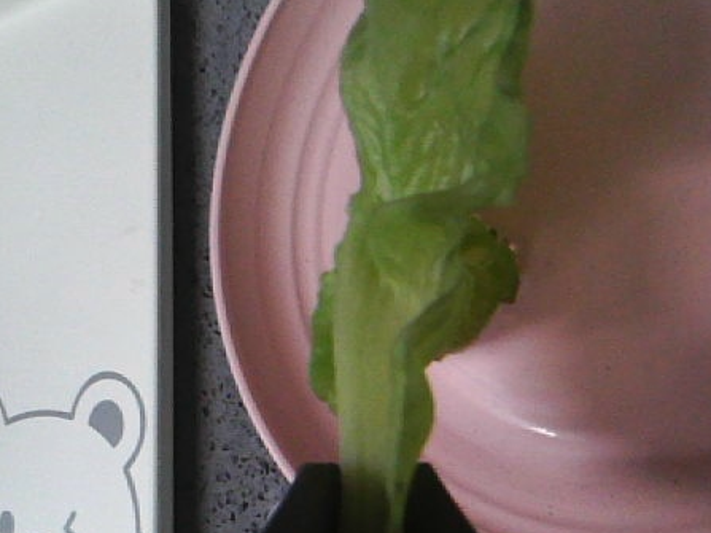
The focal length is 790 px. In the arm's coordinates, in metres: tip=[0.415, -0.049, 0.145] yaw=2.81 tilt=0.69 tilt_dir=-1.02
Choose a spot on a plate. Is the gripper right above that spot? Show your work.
Plate: pixel (652, 438)
Going straight down, the gripper lands at: (530, 473)
Offset right in the image ≈ 0.026 m
Offset up in the image ≈ 0.010 m
Image right, in the arm's axes = (cos(yaw), sin(yaw)) = (cos(2.81), sin(2.81)) = (-0.946, 0.326)
Image up, in the arm's axes = (-sin(yaw), cos(yaw)) = (-0.326, -0.946)
Move = offset right × image right + offset up × image up = 0.026 × (-0.946, 0.326) + 0.010 × (-0.326, -0.946) = (-0.028, -0.001) m
New position = tip + move = (0.415, -0.049) + (-0.028, -0.001) = (0.387, -0.050) m
Distance to move = √((-0.028)² + (-0.001)²) = 0.028 m
Lined up (within 0.02 m)? 0.028 ≥ 0.02, so no
